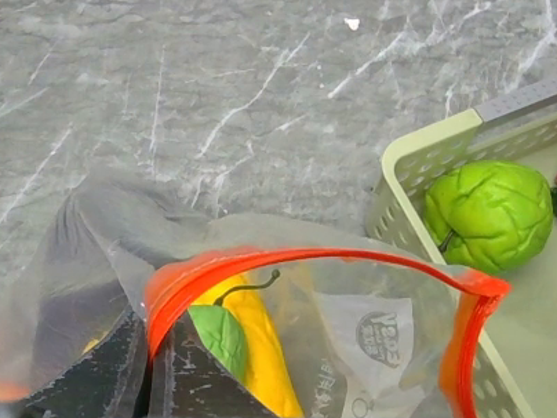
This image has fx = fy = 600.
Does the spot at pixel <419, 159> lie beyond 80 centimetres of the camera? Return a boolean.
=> False
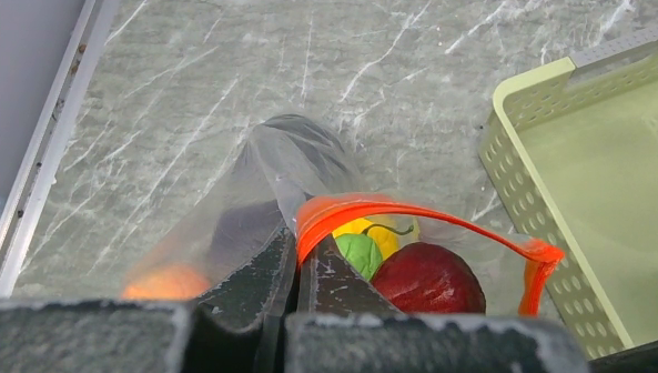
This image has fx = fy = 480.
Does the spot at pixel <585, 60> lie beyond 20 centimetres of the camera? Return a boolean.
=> True
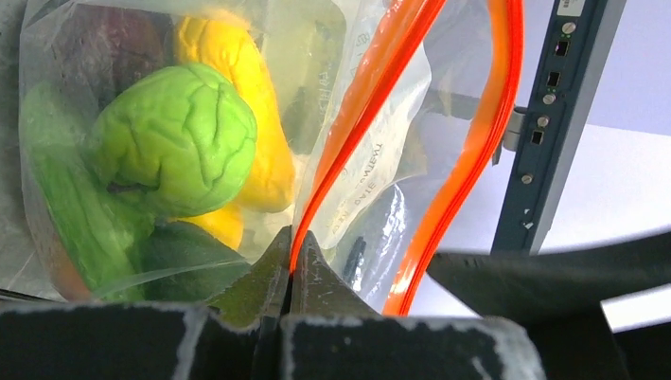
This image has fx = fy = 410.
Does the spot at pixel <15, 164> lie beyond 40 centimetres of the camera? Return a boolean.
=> False
